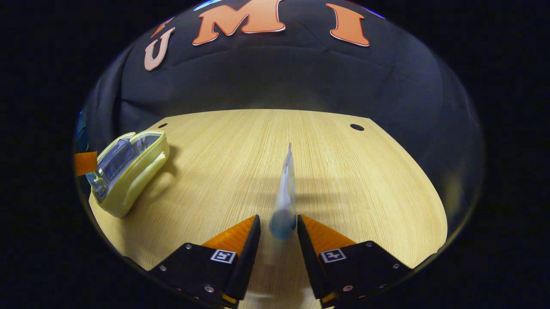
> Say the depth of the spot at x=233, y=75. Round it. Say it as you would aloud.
Forty-two centimetres.
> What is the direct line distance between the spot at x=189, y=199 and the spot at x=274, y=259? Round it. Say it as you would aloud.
Seventeen centimetres.
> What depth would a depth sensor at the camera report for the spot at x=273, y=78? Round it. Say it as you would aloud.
Forty-three centimetres.
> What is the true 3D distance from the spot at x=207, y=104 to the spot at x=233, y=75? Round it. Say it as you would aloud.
Twenty centimetres.
